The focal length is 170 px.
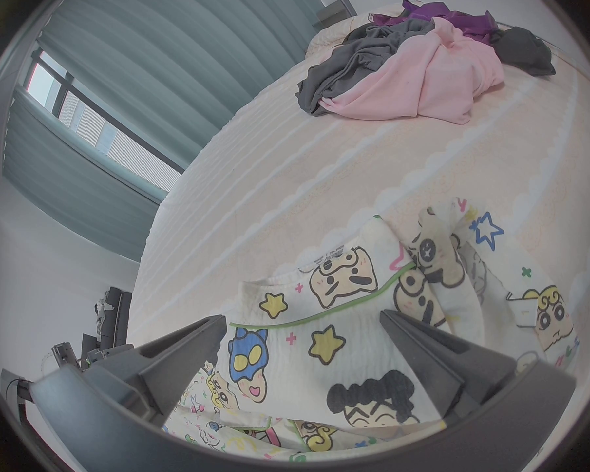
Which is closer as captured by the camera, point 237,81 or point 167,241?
point 167,241

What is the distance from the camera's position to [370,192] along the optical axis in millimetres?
140

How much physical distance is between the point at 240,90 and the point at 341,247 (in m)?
1.444

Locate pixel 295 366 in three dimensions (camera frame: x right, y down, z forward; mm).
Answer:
(0, 82, 92)

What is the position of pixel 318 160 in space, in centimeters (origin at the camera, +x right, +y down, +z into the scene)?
(2.9, -9.2, 19.8)

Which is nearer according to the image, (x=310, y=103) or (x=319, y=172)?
(x=319, y=172)

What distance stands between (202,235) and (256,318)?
0.817 feet

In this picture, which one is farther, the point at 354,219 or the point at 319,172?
the point at 319,172

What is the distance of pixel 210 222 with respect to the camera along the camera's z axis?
0.310m

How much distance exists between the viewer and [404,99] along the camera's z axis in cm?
12.9

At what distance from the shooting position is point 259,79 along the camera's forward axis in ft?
3.142

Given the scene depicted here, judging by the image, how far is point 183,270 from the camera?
30.4 centimetres

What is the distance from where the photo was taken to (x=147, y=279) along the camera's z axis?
500 millimetres

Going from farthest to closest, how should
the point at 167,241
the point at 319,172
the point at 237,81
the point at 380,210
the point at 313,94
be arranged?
the point at 237,81, the point at 167,241, the point at 313,94, the point at 319,172, the point at 380,210

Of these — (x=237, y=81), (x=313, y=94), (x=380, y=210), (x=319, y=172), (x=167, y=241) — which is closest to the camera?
(x=380, y=210)

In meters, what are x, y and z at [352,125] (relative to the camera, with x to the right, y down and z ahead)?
(0.076, -0.144, 0.191)

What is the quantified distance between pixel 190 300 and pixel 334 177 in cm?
28.2

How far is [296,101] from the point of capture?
0.355m

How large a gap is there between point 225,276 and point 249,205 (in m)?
0.107

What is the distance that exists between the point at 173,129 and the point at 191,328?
160.0cm

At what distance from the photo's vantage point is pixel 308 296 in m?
0.129

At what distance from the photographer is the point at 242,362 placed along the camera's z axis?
0.347ft

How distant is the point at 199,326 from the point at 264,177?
0.232 m
